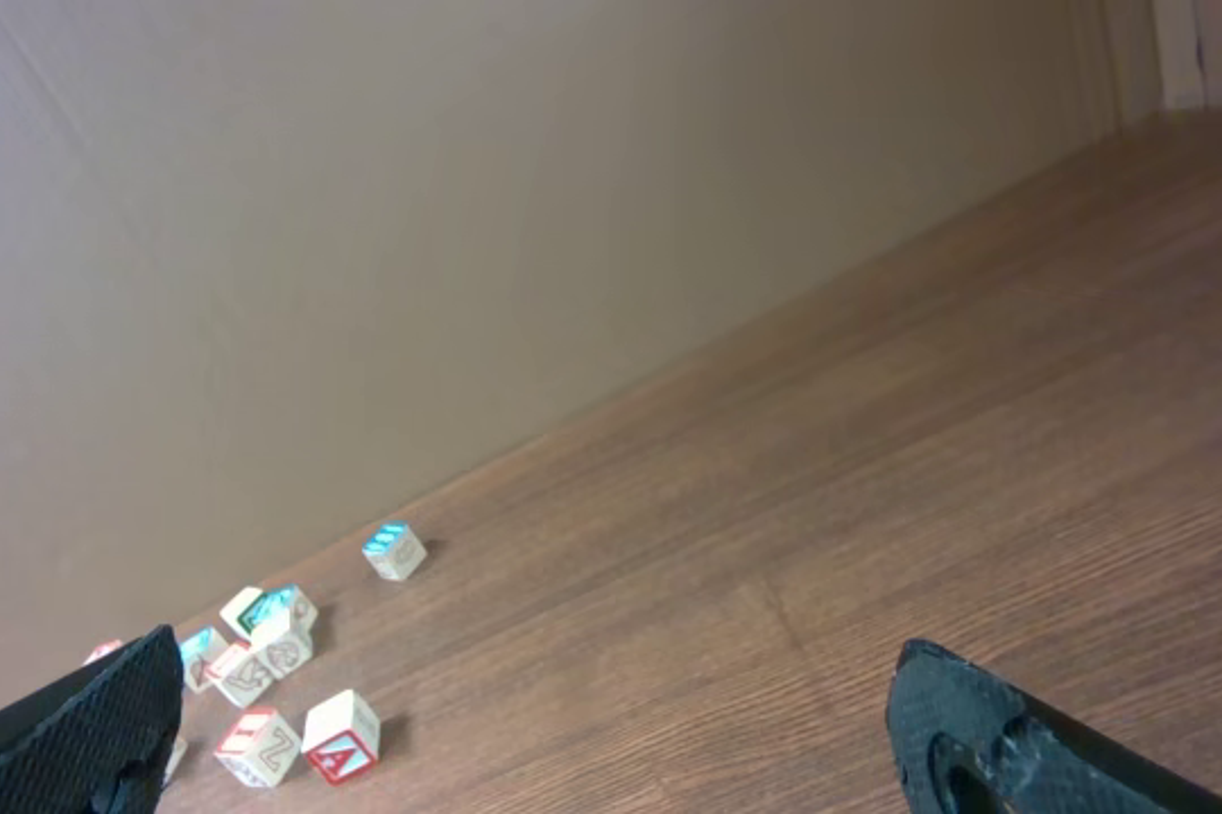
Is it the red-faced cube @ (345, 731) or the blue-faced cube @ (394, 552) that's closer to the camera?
the red-faced cube
